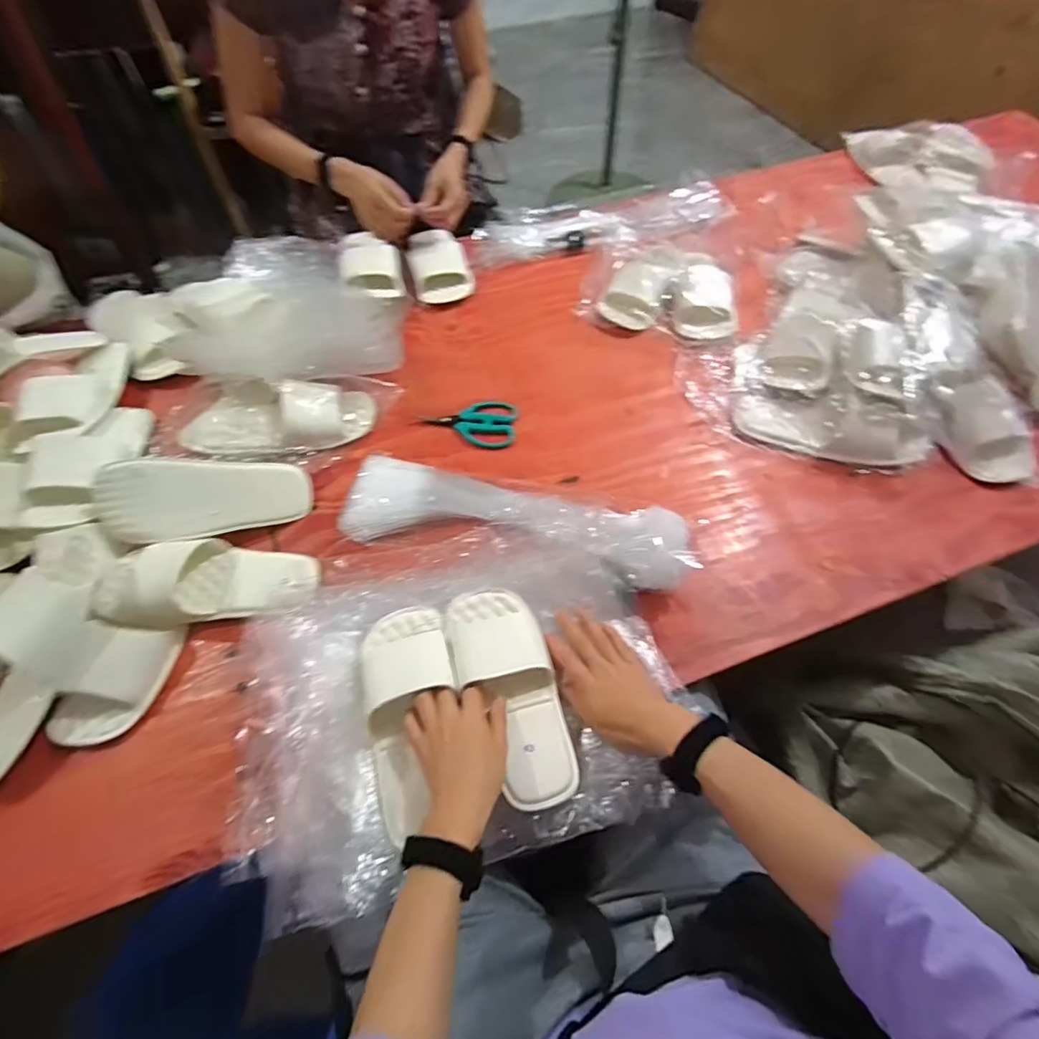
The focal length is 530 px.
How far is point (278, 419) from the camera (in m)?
0.716
